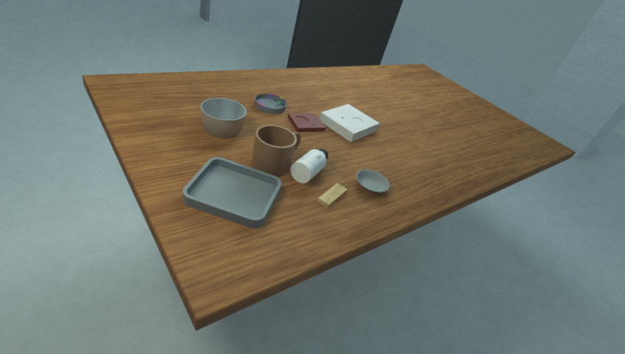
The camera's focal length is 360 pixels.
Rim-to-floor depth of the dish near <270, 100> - 0.6 inches
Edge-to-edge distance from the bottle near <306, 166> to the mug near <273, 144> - 0.3 inches
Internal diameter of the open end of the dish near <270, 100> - 3.5 inches
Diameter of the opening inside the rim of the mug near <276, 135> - 3.2 inches
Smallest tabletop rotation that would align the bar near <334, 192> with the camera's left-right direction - 55 degrees
